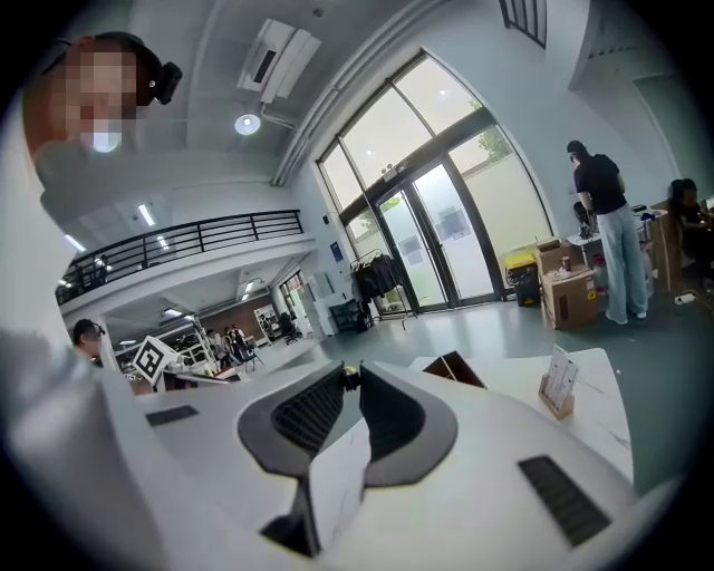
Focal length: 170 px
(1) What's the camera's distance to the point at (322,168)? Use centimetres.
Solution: 397.7
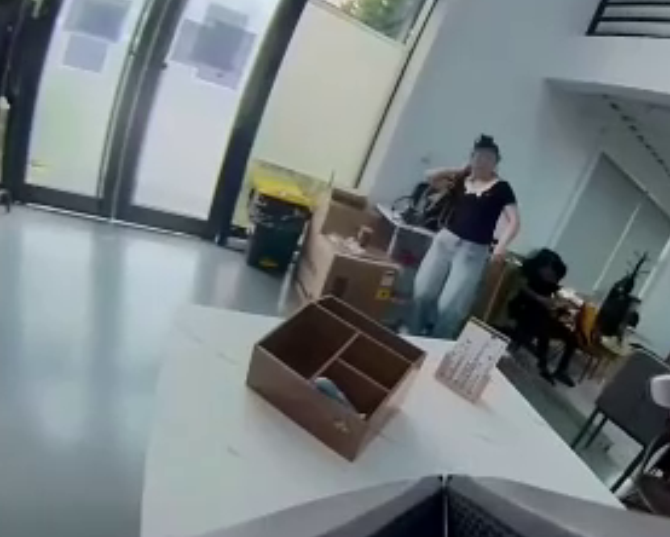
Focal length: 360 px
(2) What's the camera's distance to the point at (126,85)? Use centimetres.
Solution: 237.6
